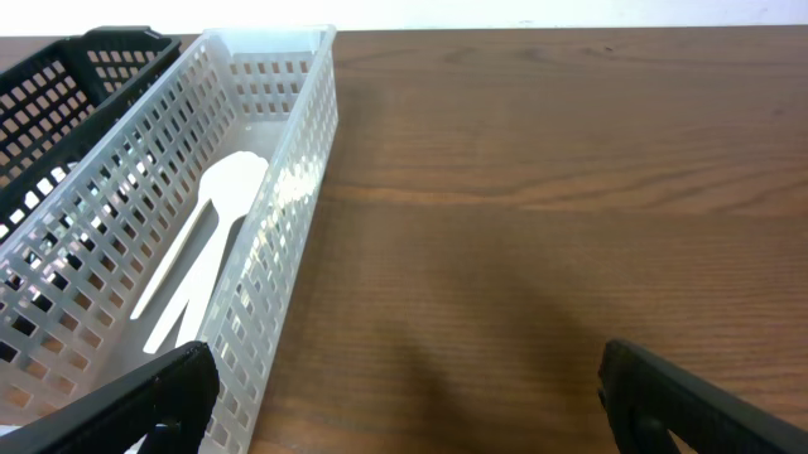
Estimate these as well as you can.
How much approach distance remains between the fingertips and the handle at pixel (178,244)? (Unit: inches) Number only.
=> 7.7
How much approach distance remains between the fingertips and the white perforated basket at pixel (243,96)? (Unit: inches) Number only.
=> 13.3
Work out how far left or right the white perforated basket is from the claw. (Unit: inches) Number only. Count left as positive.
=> 6.1
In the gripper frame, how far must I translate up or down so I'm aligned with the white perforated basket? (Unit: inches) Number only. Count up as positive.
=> 0.8
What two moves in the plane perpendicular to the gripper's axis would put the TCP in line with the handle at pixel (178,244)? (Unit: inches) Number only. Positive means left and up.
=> [6.5, -2.6]
